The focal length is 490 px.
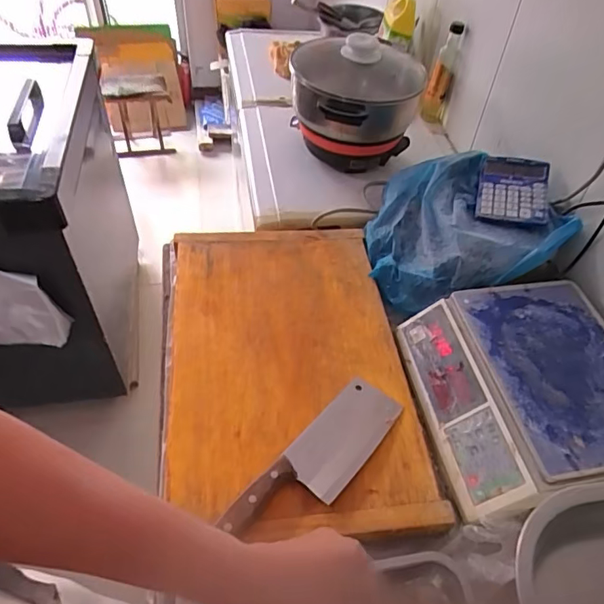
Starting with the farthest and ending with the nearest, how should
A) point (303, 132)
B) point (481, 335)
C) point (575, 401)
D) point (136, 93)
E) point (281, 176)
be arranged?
point (136, 93), point (281, 176), point (303, 132), point (481, 335), point (575, 401)

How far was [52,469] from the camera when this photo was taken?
329 millimetres

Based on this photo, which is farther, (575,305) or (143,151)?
(143,151)

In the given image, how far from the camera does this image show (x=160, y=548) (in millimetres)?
328

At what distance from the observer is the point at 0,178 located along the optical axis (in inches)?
58.63

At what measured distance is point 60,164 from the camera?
3.680 ft

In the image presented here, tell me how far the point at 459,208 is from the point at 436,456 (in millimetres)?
445

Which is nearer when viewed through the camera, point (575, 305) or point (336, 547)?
point (336, 547)

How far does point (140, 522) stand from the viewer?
33.1 centimetres

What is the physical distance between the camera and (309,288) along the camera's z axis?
87.9 cm

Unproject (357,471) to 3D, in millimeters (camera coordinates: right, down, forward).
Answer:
(74, 223, 631)

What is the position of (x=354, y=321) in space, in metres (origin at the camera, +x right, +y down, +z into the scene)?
(0.090, 0.034, 0.828)

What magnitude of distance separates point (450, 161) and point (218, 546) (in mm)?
796

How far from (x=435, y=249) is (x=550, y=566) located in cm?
64.5

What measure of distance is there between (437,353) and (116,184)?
1.971 metres

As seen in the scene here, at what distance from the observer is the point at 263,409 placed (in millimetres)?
694

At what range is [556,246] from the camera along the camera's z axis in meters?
0.818

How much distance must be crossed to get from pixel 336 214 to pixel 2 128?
135.4cm

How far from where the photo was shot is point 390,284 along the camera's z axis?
2.866 feet

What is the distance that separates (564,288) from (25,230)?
3.479 ft

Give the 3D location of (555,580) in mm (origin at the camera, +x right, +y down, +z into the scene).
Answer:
(136, 149, 250)

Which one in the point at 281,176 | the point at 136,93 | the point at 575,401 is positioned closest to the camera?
the point at 575,401

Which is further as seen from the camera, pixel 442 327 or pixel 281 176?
pixel 281 176
